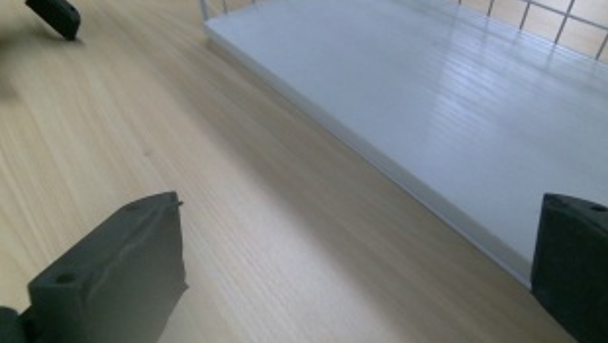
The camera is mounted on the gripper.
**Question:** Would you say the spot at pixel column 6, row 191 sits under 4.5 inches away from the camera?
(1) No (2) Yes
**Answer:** 1

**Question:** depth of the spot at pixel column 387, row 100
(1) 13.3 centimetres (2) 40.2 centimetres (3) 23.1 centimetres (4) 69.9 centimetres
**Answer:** 3

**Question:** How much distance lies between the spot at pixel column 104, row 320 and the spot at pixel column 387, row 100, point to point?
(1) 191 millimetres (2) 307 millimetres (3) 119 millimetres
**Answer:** 1

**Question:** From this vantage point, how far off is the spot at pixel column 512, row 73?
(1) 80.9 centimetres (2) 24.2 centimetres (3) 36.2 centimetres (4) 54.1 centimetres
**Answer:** 2

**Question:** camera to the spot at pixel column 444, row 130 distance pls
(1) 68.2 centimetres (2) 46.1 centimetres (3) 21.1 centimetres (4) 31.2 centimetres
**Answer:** 3

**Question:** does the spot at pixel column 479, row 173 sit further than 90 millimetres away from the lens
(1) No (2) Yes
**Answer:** 2

